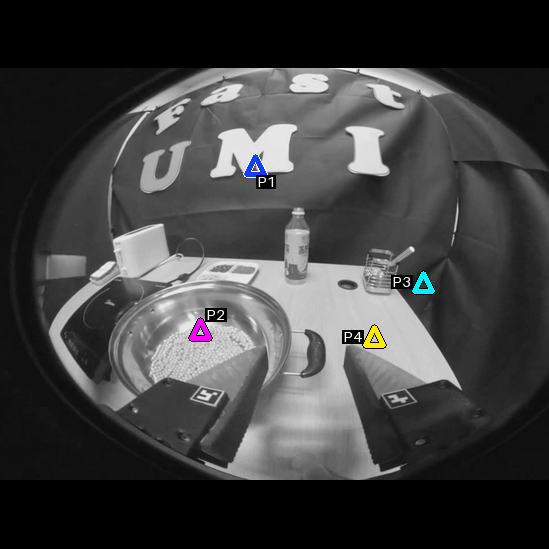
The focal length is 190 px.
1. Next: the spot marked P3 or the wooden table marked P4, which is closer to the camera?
wooden table marked P4
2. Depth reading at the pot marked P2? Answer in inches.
12.3
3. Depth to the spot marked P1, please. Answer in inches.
25.0
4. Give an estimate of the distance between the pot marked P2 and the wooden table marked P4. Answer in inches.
12.7
